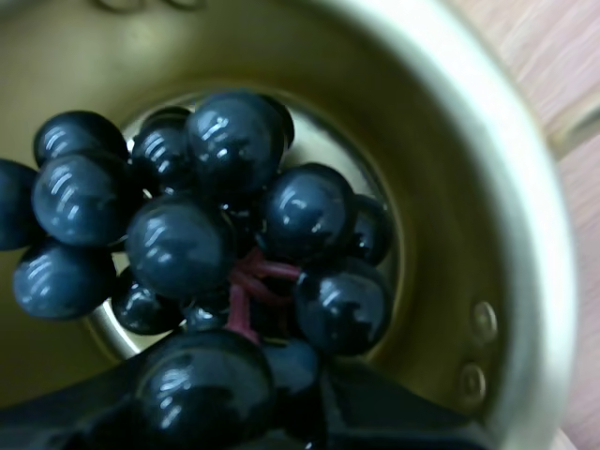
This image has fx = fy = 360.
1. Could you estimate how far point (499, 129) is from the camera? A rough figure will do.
6cm
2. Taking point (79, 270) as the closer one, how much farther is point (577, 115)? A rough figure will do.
4cm
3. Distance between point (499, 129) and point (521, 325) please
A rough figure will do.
4cm
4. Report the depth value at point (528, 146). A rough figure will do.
6cm
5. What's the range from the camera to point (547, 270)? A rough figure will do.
6cm
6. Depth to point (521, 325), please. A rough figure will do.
7cm
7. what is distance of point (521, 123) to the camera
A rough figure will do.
6cm
